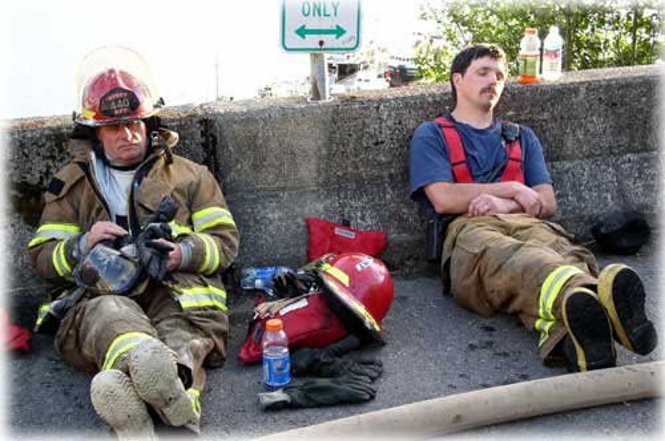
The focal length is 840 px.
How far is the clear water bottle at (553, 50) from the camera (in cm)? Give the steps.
Endpoints: (553, 25), (550, 81)
Actual span: about 38.8 cm
Span in the image = sqrt((553 - 550)^2 + (81 - 25)^2) = 56 px
Depth = focal length * actual span / span in the image = 840 * 38.8 / 56 = 582.0 cm
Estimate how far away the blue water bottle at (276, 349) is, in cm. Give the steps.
Endpoints: (274, 318), (277, 389)
Actual span: about 33.3 cm
Span in the image = sqrt((277 - 274)^2 + (389 - 318)^2) = 71 px
Depth = focal length * actual span / span in the image = 840 * 33.3 / 71 = 394.0 cm
